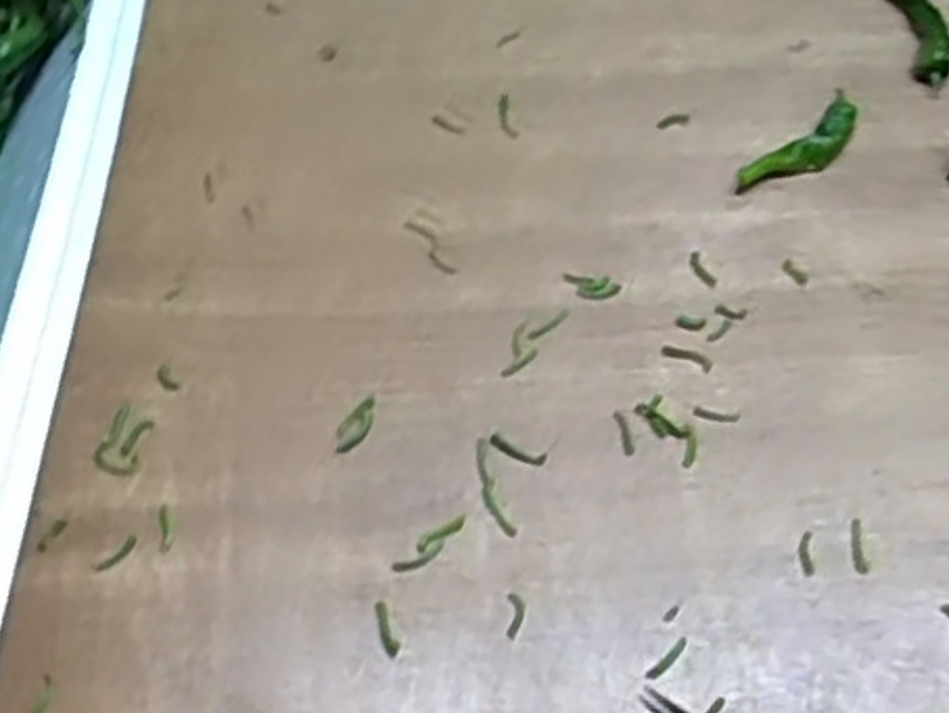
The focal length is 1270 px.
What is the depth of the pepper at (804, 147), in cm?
82.6
